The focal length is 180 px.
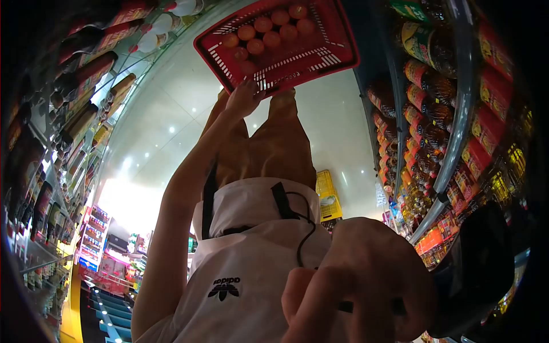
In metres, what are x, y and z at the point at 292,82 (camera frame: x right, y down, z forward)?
(0.074, -0.340, 0.551)

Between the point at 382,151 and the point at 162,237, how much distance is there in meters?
1.523

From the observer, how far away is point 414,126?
55.6cm

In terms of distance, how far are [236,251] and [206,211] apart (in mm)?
233

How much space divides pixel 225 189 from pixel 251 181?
72 millimetres

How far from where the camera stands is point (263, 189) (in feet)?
1.411

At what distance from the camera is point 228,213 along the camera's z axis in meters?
0.405

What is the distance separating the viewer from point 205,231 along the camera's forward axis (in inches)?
16.76

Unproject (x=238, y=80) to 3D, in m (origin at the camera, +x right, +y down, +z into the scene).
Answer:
(-0.121, -0.360, 0.563)

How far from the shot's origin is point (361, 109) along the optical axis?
126.4cm

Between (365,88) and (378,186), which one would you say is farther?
(378,186)

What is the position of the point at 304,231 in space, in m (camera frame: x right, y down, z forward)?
(0.062, 0.103, 0.324)

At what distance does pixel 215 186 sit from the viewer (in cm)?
47.7

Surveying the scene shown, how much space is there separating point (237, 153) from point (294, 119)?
0.999ft

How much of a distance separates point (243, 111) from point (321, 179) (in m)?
1.558

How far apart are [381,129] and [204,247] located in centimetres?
122.2

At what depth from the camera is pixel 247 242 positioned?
28.5 cm

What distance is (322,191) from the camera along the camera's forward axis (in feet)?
5.927

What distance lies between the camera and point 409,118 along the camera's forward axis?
1.875 ft
